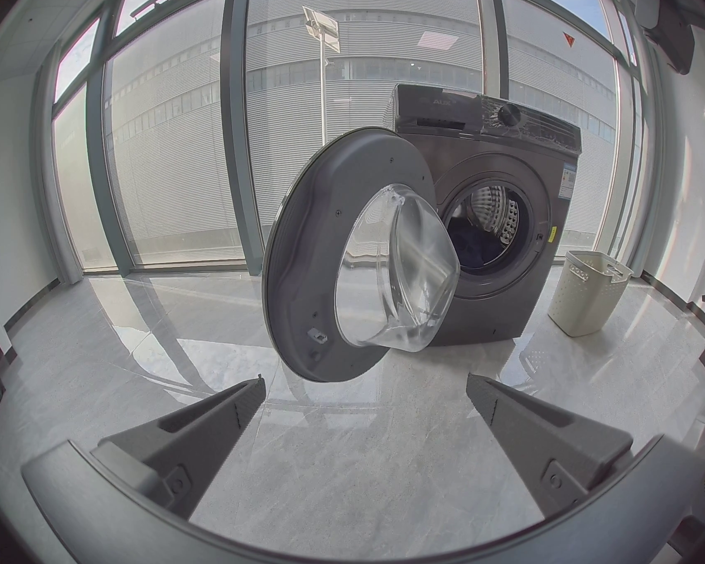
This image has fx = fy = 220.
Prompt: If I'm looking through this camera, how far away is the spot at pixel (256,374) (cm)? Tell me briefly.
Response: 71.3 centimeters from the camera.

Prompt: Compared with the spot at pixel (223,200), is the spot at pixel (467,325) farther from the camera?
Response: no

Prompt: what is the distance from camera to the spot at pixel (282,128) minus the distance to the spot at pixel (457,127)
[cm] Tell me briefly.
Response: By about 62.0 centimeters.

